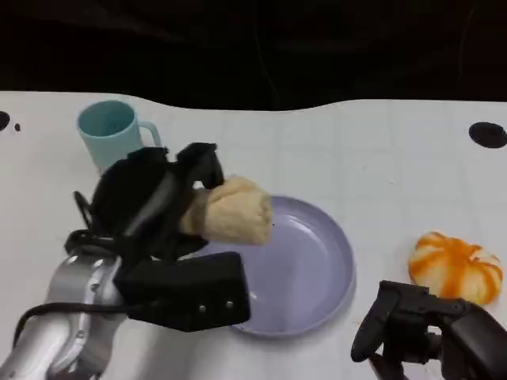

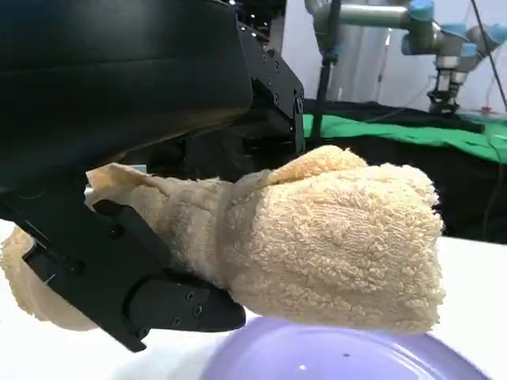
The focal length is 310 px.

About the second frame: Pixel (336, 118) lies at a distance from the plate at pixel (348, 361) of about 0.70 metres.
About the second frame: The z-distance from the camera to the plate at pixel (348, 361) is 0.24 metres.
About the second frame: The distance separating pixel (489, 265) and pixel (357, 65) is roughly 1.30 metres.
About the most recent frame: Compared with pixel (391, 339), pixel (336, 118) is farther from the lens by 0.59 metres.
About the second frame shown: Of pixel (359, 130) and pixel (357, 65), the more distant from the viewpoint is pixel (357, 65).
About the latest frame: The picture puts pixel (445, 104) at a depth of 1.07 metres.
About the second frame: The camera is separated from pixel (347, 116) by 0.94 metres.
